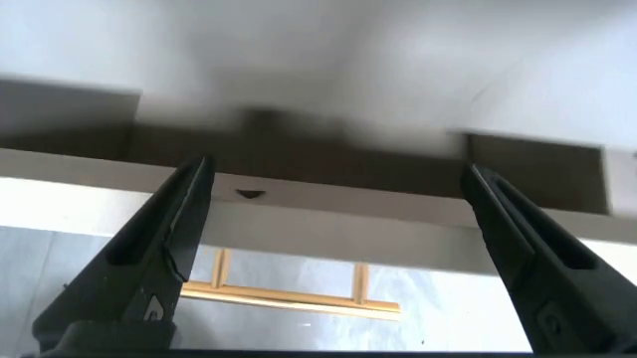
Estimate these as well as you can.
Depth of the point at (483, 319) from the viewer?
0.60 metres.
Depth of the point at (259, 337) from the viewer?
0.57 metres.
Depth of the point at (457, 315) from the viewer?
0.60 metres.
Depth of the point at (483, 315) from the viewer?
0.61 metres.
